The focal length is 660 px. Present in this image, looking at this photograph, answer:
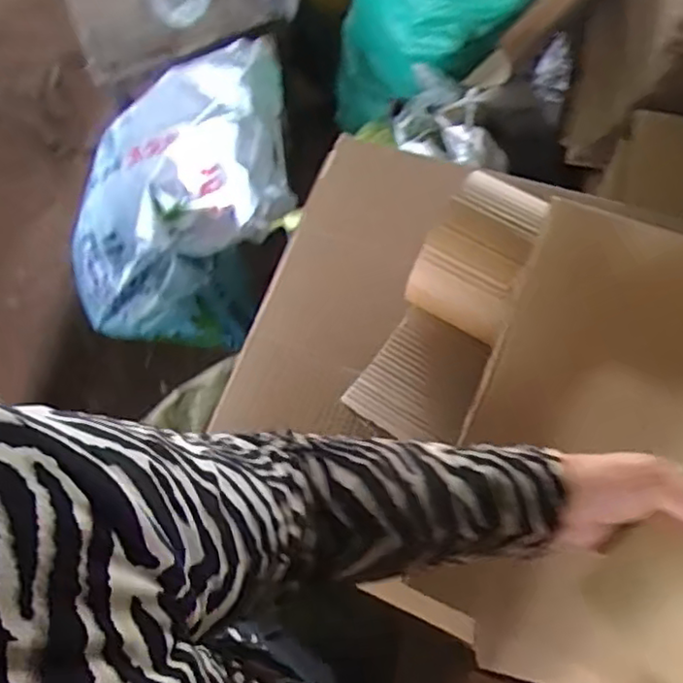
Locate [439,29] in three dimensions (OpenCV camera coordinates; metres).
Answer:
(0.189, -0.605, 1.278)

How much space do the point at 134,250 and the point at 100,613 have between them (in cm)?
102.7

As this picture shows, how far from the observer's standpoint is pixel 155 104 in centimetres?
115.8

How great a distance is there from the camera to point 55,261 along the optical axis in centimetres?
158.5

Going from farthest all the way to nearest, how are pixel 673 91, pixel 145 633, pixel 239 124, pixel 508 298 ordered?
1. pixel 239 124
2. pixel 673 91
3. pixel 508 298
4. pixel 145 633

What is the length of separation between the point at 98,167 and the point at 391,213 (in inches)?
24.89

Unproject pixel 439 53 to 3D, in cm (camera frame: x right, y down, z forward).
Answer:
(20.0, -58.3, 133.5)

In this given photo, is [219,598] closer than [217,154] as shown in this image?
Yes

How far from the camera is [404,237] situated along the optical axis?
2.901ft

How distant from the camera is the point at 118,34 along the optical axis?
1.175 metres

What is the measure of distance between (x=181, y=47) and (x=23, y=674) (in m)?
1.132

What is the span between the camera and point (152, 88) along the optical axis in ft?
3.719

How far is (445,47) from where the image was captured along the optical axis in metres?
1.321

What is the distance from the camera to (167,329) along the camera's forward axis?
1314 mm

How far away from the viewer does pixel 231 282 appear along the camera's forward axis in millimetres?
1367

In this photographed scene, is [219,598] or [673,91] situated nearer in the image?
[219,598]

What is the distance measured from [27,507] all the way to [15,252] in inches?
56.69

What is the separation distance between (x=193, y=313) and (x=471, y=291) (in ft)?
2.614

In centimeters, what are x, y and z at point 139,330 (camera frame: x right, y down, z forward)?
(-40.0, -2.2, 130.1)

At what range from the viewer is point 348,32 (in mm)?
1364

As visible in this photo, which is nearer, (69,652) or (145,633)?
(69,652)

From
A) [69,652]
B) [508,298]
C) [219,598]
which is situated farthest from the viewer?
[508,298]

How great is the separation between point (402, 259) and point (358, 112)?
803mm
